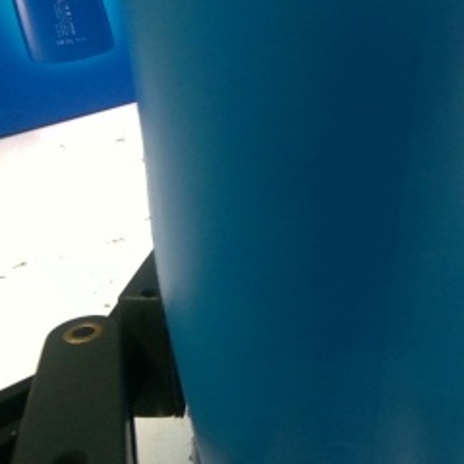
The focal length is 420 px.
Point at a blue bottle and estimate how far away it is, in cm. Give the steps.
Position in the image: (64, 24)
Opposite edges: (24, 30), (111, 30)
Span in the image = 111 - 24 = 87 px
Real span ~ 6.9 cm
Depth = focal length * real span / span in the image = 420 * 6.9 / 87 = 33.3 cm
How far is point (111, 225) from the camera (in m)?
0.240
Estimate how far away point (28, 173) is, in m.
0.302
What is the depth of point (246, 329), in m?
0.056
